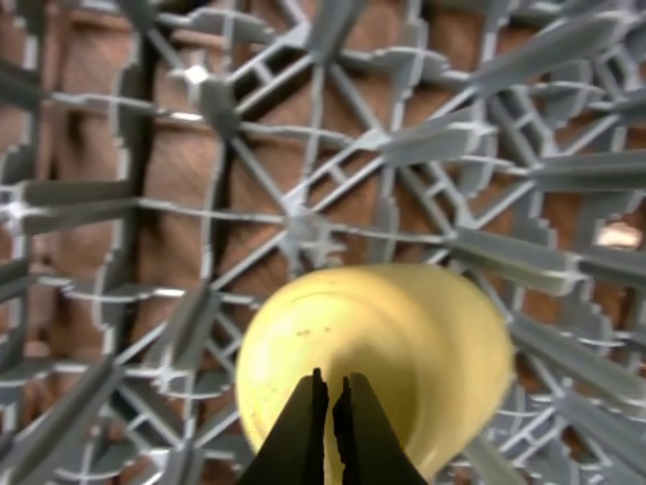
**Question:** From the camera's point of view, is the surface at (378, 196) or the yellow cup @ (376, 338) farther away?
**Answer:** The surface at (378, 196).

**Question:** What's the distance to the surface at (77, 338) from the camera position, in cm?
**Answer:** 20.2 cm.

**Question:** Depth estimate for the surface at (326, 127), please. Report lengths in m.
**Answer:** 0.198 m.

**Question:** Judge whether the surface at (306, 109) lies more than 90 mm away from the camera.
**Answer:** Yes.

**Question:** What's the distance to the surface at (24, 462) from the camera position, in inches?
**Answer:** 4.7 in.

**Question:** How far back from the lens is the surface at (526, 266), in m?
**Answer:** 0.138 m.

